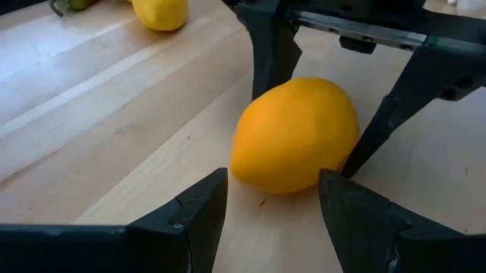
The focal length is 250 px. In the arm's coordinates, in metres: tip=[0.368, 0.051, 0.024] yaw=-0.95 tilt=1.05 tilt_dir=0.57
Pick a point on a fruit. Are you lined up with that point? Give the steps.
Fruit: pixel (295, 136)
Where the gripper would land if lowered straight down: (258, 213)
Gap right in the image ≈ 0.011 m
Gap up in the image ≈ 0.015 m
Image right, in the arm's axes = (cos(yaw), sin(yaw)) = (cos(-0.95), sin(-0.95)) = (0.582, -0.813)
Image up, in the arm's axes = (-sin(yaw), cos(yaw)) = (0.813, 0.582)
Move = gap right · image right + gap up · image up = 0.011 · (0.582, -0.813) + 0.015 · (0.813, 0.582) = (0.019, 0.000) m
Target = tip + move = (0.368, 0.051) + (0.019, 0.000) = (0.387, 0.051) m
Distance to move = √(0.019² + 0.000²) = 0.019 m
Lined up (within 0.02 m)? 0.019 < 0.02, so yes
